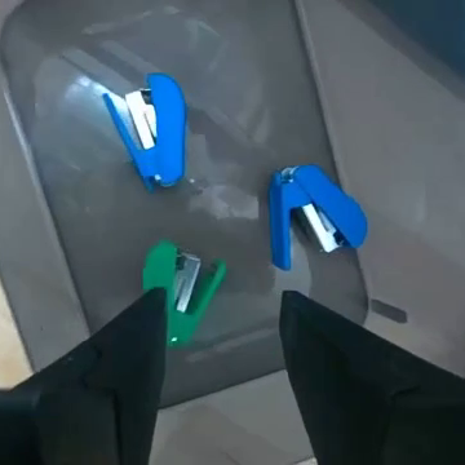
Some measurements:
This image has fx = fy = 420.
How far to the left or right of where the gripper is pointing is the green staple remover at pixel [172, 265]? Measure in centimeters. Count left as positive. 1.5
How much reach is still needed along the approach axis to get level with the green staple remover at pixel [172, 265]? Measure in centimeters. 4.5
